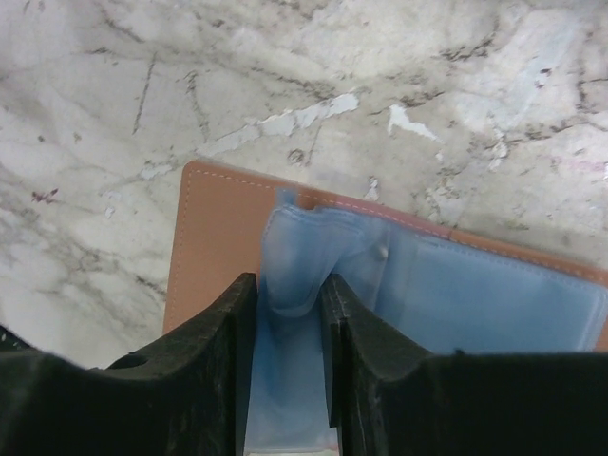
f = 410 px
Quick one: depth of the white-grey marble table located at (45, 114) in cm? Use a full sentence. The photo places the white-grey marble table located at (45, 114) at a depth of 17.2 centimetres.
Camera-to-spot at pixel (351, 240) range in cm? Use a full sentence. From where the picture was taken, the spot at pixel (351, 240) is about 14.8 centimetres away.
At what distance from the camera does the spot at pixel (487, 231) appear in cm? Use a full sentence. From where the picture was taken, the spot at pixel (487, 231) is about 14.0 centimetres away.
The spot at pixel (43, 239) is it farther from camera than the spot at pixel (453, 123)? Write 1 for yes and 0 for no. 1
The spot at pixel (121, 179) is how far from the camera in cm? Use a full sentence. From the lens, the spot at pixel (121, 179) is about 17.0 centimetres away.
